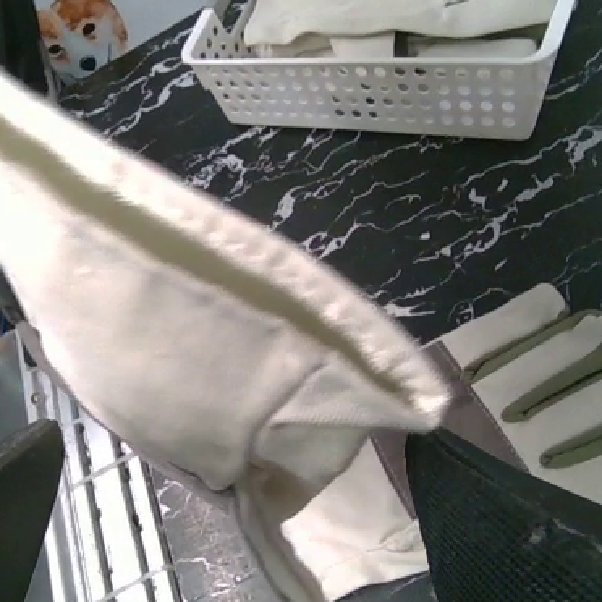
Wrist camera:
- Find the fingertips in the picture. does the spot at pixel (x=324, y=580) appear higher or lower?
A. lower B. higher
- A. lower
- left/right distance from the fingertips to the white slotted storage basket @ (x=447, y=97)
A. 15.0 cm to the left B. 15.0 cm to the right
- B. 15.0 cm to the right
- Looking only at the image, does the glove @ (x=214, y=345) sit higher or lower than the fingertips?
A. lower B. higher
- B. higher
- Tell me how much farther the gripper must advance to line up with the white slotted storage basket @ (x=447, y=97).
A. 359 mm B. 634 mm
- A. 359 mm
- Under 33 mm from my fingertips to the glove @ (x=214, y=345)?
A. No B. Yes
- A. No
